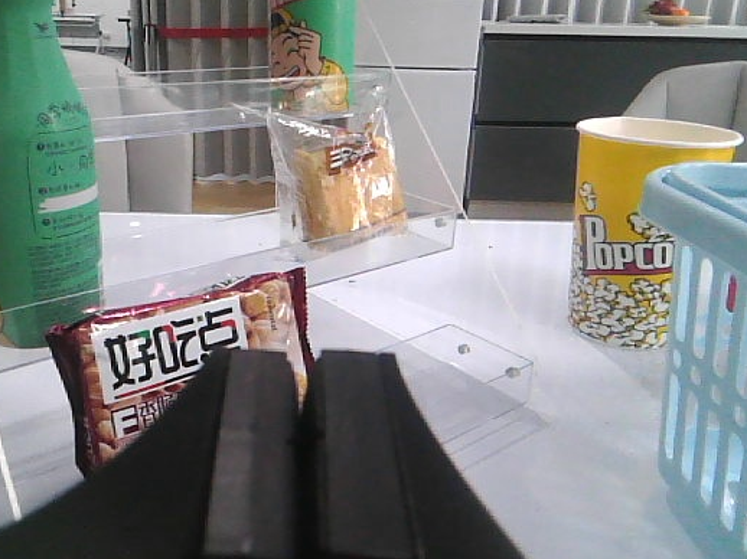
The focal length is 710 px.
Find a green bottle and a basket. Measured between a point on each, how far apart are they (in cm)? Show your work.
Green bottle: pixel (22, 124), depth ~ 33.1 cm
Basket: pixel (708, 203), depth ~ 33.2 cm
Offset across the image ~ 32.1 cm
Depth offset = 33.2 - 33.1 = 0.1 cm
Straight-line distance = sqrt(offset across the image**2 + depth offset**2) = sqrt(32.1**2 + 0.1**2) = 32.1 cm
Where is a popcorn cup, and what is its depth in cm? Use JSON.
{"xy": [622, 254], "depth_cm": 56.9}
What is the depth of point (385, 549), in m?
0.070
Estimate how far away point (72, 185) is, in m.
0.350
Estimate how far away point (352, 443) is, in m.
0.087
